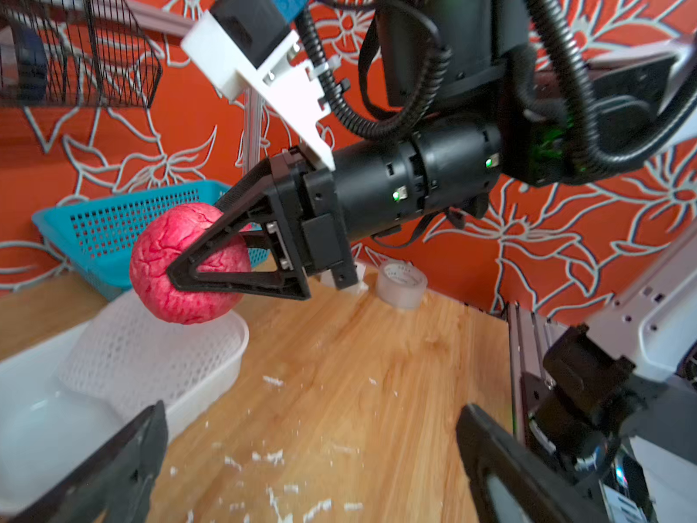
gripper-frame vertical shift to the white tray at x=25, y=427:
Down: 7.5 inches
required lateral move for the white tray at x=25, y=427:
Left
